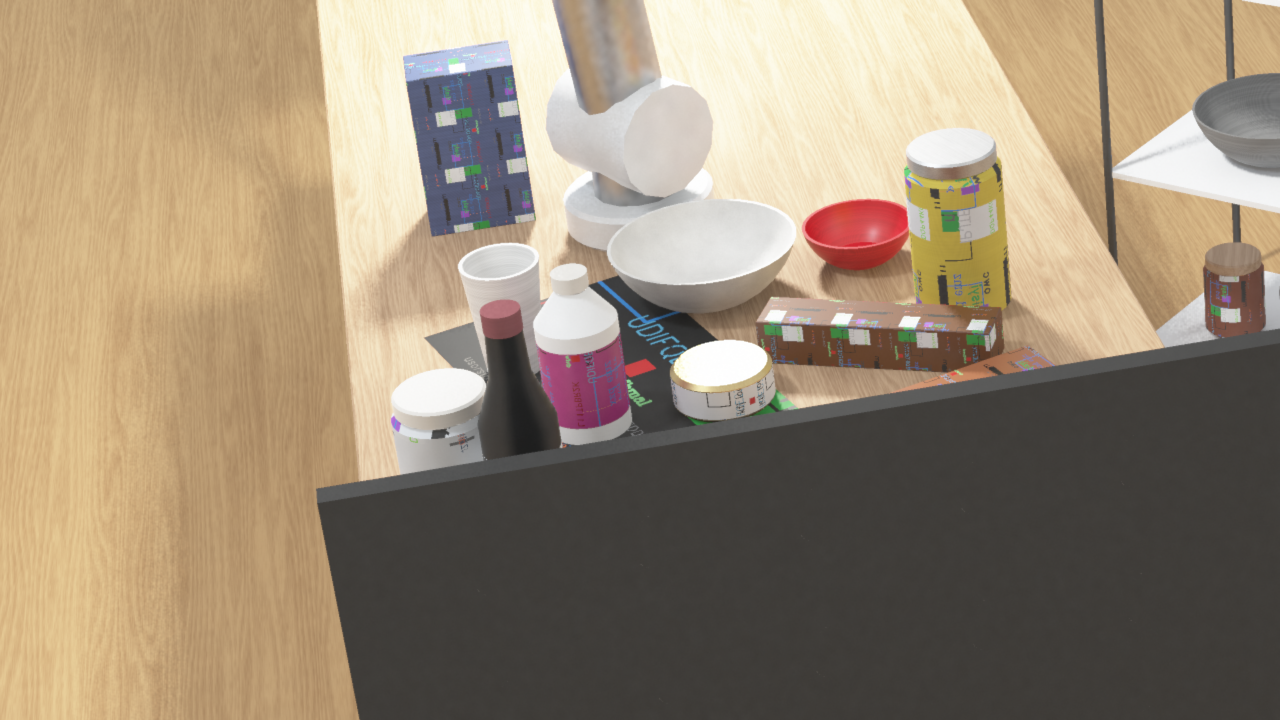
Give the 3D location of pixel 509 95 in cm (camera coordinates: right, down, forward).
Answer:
(-12.0, -24.3, 296.9)

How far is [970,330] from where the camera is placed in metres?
2.649

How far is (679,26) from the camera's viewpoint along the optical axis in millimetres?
3409

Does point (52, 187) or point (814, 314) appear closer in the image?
point (814, 314)

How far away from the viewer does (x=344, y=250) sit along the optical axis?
9.919ft

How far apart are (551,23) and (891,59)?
40.5 cm

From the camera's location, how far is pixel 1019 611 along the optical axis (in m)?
2.263

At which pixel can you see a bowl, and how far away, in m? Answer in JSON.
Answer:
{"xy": [703, 253], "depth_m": 2.896}

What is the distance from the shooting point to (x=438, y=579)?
2194mm

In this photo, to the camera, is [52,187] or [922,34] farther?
[52,187]

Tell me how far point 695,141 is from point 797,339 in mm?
305

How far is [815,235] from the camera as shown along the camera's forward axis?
2.883 meters

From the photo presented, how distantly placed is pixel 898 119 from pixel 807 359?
1.621ft

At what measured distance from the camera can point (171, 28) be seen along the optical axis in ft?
18.082

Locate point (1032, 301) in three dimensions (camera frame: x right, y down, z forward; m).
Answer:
(0.336, -0.050, 2.767)

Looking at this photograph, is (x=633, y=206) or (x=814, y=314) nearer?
(x=814, y=314)

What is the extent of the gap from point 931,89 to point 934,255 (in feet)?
1.659

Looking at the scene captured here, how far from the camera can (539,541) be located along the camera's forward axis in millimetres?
2190
